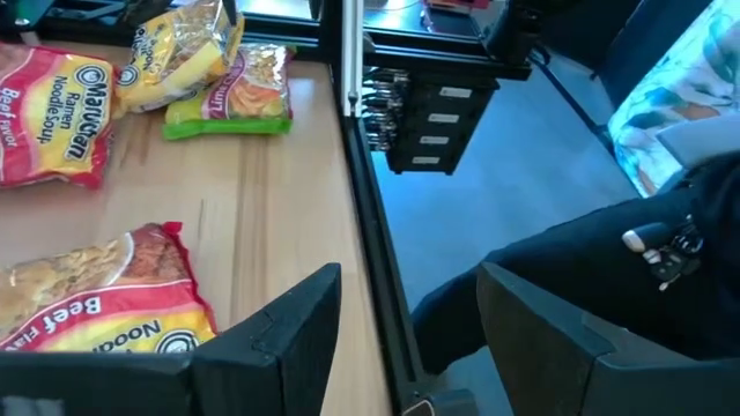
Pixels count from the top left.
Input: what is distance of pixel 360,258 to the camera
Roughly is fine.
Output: 30 cm
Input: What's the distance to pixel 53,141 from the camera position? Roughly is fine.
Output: 28 cm
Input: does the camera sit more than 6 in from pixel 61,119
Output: yes
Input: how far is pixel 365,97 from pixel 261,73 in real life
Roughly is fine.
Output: 19 cm
